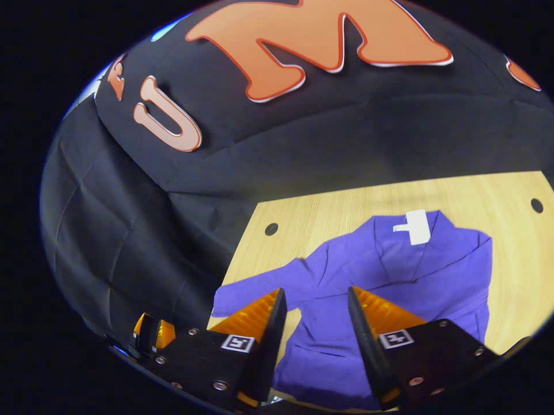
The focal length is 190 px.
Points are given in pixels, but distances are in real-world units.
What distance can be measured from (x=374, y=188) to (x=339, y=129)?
269 millimetres

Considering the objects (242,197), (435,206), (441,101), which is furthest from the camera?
(242,197)

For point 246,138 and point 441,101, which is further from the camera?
point 246,138

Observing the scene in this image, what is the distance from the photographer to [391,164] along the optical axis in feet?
1.262

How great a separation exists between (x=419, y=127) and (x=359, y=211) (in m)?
0.305

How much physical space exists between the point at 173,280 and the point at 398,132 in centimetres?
122.5

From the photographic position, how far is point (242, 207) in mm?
795

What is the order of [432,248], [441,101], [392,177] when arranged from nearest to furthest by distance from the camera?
[441,101] < [432,248] < [392,177]

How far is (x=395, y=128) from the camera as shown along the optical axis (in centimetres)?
27.8

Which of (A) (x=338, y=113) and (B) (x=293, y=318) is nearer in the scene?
(A) (x=338, y=113)

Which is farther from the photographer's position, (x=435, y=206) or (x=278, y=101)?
(x=435, y=206)

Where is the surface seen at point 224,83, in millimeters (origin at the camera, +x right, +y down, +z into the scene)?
(-113, -264, 266)

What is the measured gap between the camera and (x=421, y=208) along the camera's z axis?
1.198ft

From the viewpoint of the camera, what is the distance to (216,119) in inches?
14.44

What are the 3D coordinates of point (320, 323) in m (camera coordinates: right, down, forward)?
(0.077, 0.269, 0.303)

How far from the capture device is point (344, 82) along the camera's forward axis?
0.219 metres

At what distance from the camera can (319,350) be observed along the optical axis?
25.7cm

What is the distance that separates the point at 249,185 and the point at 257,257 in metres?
0.274

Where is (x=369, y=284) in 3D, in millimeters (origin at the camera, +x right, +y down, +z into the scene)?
(181, 179, 311)

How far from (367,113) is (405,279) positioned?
371mm

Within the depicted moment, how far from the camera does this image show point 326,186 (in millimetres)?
553

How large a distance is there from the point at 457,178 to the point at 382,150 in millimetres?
282

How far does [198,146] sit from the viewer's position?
468mm
